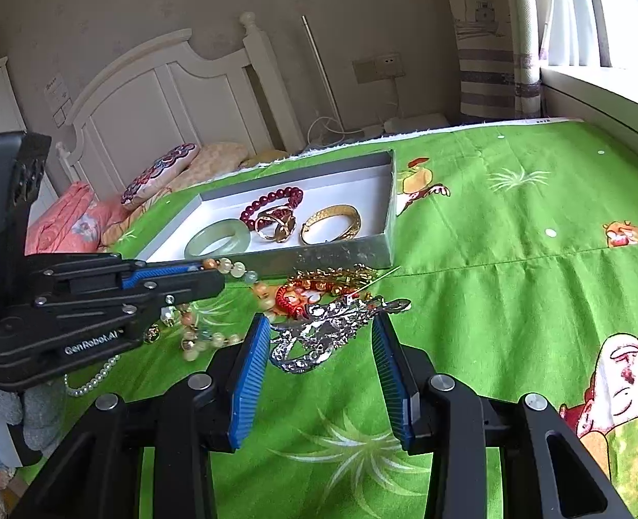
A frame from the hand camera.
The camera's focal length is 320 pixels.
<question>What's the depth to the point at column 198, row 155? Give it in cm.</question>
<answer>111.4 centimetres</answer>
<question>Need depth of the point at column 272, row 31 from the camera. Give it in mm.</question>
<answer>914 millimetres</answer>
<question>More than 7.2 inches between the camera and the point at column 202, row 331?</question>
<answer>yes</answer>
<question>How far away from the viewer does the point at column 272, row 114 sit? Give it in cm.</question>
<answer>109.4 centimetres</answer>
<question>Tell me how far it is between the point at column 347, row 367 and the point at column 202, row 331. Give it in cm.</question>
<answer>13.1 centimetres</answer>
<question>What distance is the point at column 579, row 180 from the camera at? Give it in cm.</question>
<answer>23.2 centimetres</answer>
